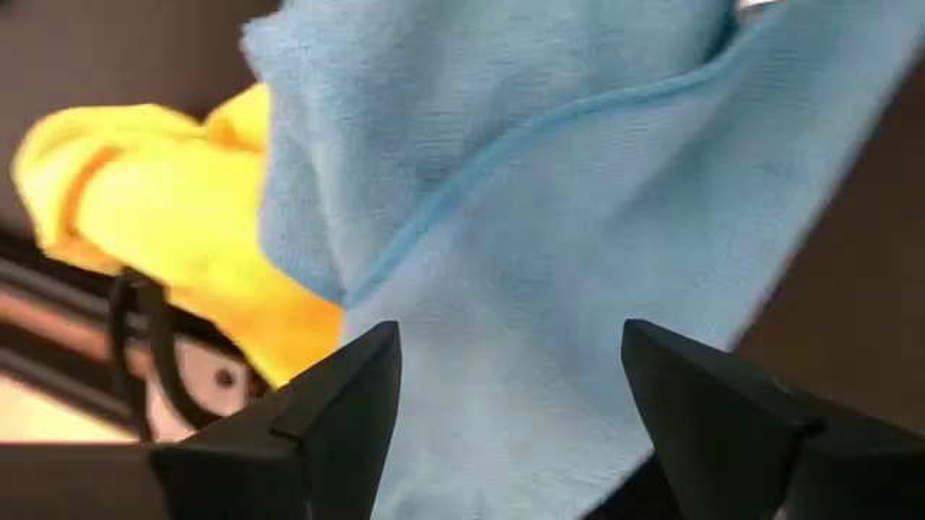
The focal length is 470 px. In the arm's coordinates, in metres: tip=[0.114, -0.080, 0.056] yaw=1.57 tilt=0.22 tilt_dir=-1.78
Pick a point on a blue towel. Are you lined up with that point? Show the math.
Blue towel: at (560, 163)
Spot straight below the gripper: (525, 292)
Gap right in the image ≈ 0.008 m
Gap up in the image ≈ 0.038 m
Image right, in the arm's axes = (cos(yaw), sin(yaw)) = (cos(1.57), sin(1.57)) = (0.001, 1.000)
Image up, in the arm's axes = (-sin(yaw), cos(yaw)) = (-1.000, 0.001)
Move = gap right × image right + gap up × image up = 0.008 × (0.001, 1.000) + 0.038 × (-1.000, 0.001) = (-0.038, 0.008) m
New position = tip + move = (0.114, -0.080) + (-0.038, 0.008) = (0.076, -0.072) m
Distance to move = √((-0.038)² + 0.008²) = 0.039 m
Lined up (within 0.02 m)? 0.039 ≥ 0.02, so no
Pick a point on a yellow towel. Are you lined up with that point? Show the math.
Yellow towel: at (139, 179)
Spot straight below the gripper: (525, 292)
Gap right in the image ≈ -0.126 m
Gap up in the image ≈ 0.033 m
Image right, in the arm's axes = (cos(yaw), sin(yaw)) = (cos(1.57), sin(1.57)) = (0.001, 1.000)
Image up, in the arm's axes = (-sin(yaw), cos(yaw)) = (-1.000, 0.001)
Move = gap right × image right + gap up × image up = -0.126 × (0.001, 1.000) + 0.033 × (-1.000, 0.001) = (-0.033, -0.126) m
New position = tip + move = (0.114, -0.080) + (-0.033, -0.126) = (0.081, -0.206) m
Distance to move = √((-0.033)² + (-0.126)²) = 0.130 m
Lined up (within 0.02 m)? 0.130 ≥ 0.02, so no
